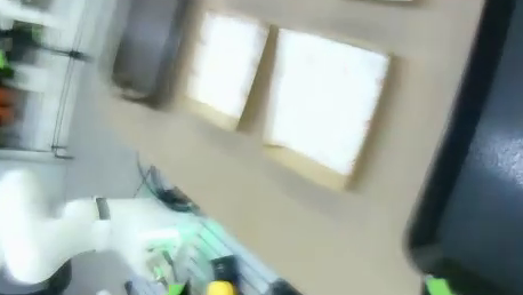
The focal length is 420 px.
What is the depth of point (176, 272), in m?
0.875
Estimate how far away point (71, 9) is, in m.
3.286
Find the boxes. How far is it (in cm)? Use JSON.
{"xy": [326, 102], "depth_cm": 44.4}
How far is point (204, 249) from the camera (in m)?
0.838
